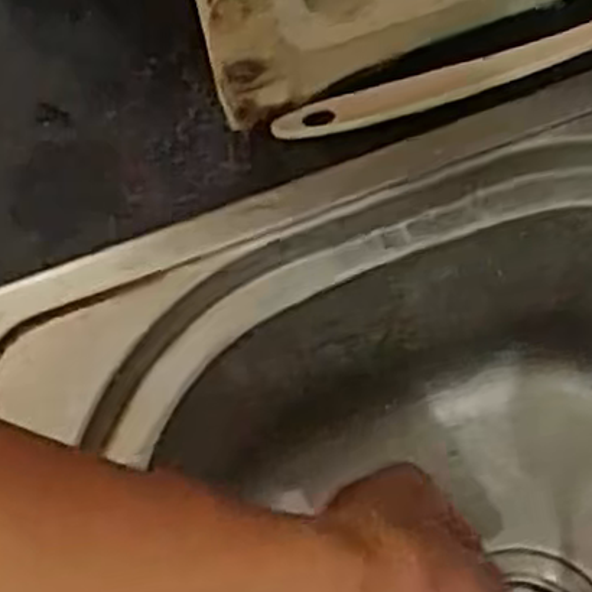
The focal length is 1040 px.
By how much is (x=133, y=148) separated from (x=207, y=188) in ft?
0.12

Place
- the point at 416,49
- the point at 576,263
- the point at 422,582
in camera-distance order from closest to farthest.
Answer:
the point at 422,582, the point at 416,49, the point at 576,263

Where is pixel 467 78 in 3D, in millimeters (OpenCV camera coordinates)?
(69, -88, 413)

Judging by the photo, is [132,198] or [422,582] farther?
[132,198]

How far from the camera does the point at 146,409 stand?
40.9 cm

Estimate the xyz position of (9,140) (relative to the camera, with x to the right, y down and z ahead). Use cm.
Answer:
(-12.0, -6.5, 44.2)

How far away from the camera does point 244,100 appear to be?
409 millimetres

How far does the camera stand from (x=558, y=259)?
0.46 m

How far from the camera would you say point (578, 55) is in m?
0.41

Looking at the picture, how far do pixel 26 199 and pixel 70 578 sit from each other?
0.17 m

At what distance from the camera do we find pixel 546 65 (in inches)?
16.19

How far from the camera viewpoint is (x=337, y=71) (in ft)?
1.36

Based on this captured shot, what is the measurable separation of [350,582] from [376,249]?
0.428ft

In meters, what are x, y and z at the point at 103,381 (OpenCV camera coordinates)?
(-0.073, 0.032, 0.403)

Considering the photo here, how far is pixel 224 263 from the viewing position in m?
0.41

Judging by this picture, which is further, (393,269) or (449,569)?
(393,269)

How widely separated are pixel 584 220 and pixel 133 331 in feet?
0.62

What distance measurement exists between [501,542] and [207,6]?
1.126 feet

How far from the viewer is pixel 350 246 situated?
41.6 cm

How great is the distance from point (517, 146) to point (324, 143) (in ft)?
0.26

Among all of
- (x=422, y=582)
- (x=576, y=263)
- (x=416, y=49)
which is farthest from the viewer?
(x=576, y=263)

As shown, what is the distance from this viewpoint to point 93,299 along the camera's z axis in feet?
1.31
